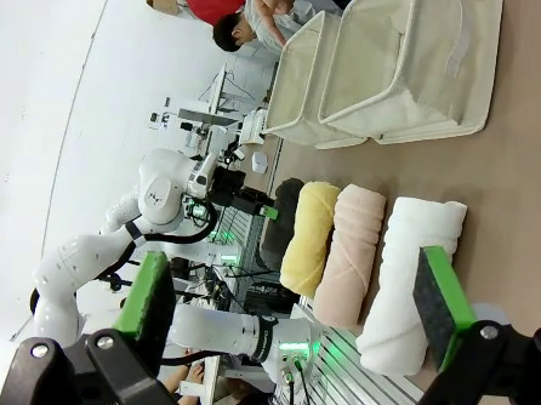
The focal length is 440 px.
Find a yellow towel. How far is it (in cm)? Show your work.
Position in the image: (303, 263)
Edge pixels: (296, 292), (323, 182)
Size in the image = sqrt((323 - 296)**2 + (292 - 182)**2) = 113 px
Real size ~ 21.4 cm
Distance = focal length * real size / size in the image = 440 * 21.4 / 113 = 83.3 cm
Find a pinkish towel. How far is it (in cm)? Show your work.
Position in the image: (359, 209)
Edge pixels: (333, 326), (364, 189)
Size in the image = sqrt((364 - 333)**2 + (326 - 189)**2) = 140 px
Real size ~ 21.4 cm
Distance = focal length * real size / size in the image = 440 * 21.4 / 140 = 67.3 cm
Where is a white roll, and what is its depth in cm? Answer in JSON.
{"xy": [392, 344], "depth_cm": 45.5}
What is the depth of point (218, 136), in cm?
362.1
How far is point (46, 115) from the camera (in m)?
4.55
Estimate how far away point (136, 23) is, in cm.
495.5
